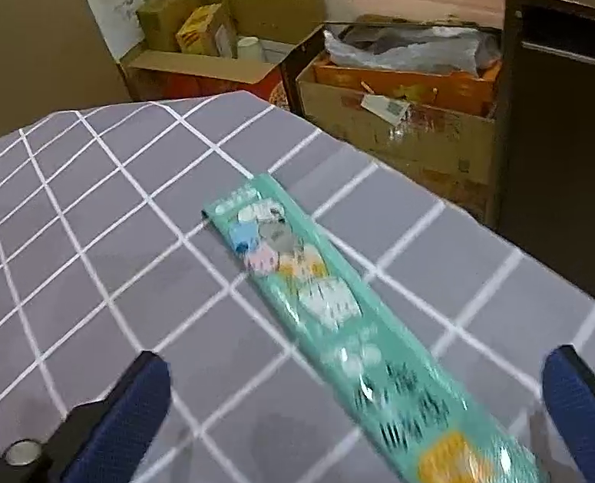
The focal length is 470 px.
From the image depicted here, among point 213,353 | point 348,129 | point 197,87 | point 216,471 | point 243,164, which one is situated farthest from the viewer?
point 197,87

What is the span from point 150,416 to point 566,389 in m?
0.10

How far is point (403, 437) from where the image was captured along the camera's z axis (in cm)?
11.7

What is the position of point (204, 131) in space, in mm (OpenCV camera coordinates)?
(-45, -52, 222)

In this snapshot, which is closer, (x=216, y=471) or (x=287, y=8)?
(x=216, y=471)

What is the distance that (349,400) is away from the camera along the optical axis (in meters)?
0.13

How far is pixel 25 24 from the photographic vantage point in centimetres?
75.8

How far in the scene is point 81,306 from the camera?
6.87 inches

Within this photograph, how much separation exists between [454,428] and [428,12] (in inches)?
38.64

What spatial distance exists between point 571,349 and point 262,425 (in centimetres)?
8.8

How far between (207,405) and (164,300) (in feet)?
0.15

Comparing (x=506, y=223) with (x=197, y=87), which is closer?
(x=506, y=223)

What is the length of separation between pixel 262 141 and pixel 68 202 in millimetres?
102

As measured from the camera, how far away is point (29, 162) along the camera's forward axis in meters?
0.25

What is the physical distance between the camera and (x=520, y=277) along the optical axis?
141 millimetres

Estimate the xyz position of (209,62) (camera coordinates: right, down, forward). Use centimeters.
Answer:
(-21.3, -41.2, 103.8)

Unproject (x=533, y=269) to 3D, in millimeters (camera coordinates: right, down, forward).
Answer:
(76, 10, 141)

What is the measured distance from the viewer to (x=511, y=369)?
124 mm

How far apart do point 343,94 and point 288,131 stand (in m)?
0.70

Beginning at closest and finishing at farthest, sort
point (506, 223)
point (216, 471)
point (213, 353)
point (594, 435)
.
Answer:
1. point (594, 435)
2. point (216, 471)
3. point (213, 353)
4. point (506, 223)

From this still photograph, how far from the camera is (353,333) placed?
0.453ft

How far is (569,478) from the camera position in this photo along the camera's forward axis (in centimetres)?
10.1

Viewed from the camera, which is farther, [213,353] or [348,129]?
[348,129]
